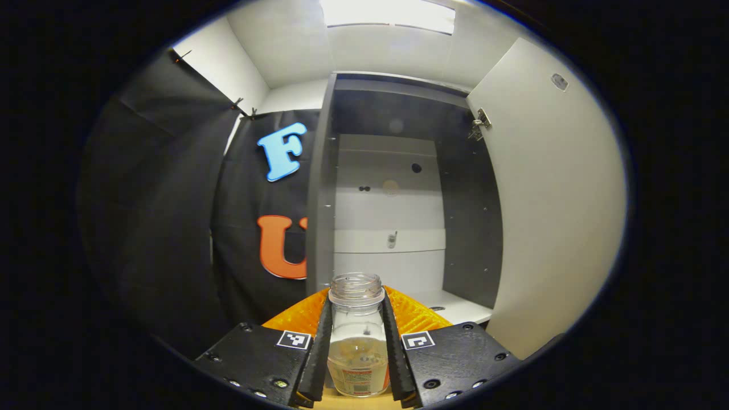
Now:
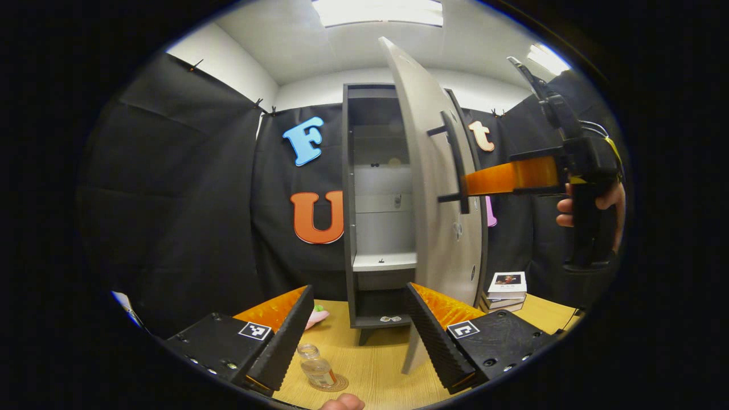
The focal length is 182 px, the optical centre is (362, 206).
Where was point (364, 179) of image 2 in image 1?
[347, 207]
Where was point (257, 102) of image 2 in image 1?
[236, 102]
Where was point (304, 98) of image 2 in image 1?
[292, 102]
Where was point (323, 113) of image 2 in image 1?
[308, 119]
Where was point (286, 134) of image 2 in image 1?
[261, 141]
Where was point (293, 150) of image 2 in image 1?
[266, 161]
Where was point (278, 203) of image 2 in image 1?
[243, 225]
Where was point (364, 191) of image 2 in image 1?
[346, 224]
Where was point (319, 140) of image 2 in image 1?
[298, 151]
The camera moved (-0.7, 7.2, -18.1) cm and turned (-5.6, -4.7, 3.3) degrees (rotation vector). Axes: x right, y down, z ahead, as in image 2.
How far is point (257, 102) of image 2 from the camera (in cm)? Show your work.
In image 1: (236, 102)
Lens distortion: too large to triangulate
Depth by eye ≈ 82.6 cm
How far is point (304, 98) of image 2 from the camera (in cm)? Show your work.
In image 1: (292, 102)
Lens distortion: too large to triangulate
Depth by eye ≈ 141.6 cm
